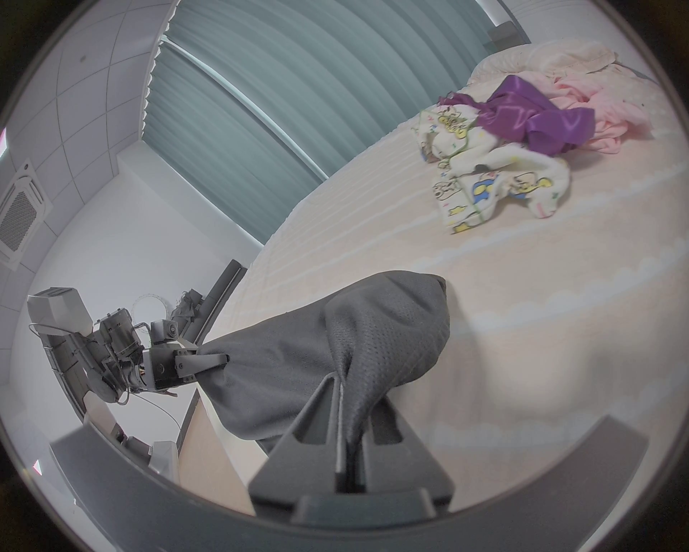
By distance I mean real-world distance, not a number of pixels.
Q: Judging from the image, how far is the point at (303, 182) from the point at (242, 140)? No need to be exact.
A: 75cm
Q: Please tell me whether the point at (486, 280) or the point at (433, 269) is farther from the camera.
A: the point at (433, 269)
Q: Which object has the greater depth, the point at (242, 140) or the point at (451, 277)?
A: the point at (242, 140)
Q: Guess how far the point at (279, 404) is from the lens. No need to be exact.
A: 13cm
